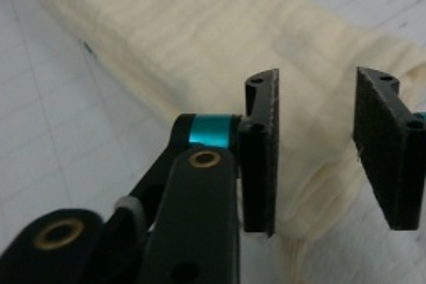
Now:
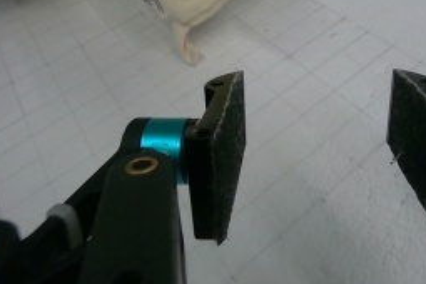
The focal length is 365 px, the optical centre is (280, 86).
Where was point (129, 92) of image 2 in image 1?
[118, 77]
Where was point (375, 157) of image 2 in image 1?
out of view
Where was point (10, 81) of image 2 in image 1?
out of view
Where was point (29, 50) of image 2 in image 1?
out of view
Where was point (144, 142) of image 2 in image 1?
on the gripper
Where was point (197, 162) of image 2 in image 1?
on the gripper
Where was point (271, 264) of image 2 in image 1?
out of view
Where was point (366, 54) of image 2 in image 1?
out of view
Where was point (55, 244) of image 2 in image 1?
on the gripper
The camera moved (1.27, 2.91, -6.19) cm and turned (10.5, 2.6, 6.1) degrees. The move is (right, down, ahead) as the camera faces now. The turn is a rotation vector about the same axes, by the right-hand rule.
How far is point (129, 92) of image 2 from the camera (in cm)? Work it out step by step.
Same point in image 1: (118, 77)
Lens distortion: small
Corrected for the turn = (118, 77) rotated by (-10.5, -2.6, -6.1) degrees = (98, 164)
Disparity in y = 164 - 92 = 72 px
Pixels from centre = 164 - 86 = 78 px
Depth = (focal length * move down - pixels from centre * move ahead) / disparity = (365 * 2.91 - 78 * (-6.19)) / 72 = (1062.15 - (-482.82)) / 72 = 1544.97 / 72 = 21.5 cm
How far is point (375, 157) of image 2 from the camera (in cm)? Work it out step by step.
Same point in image 1: out of view, so can't triangulate
Depth: about 16.7 cm
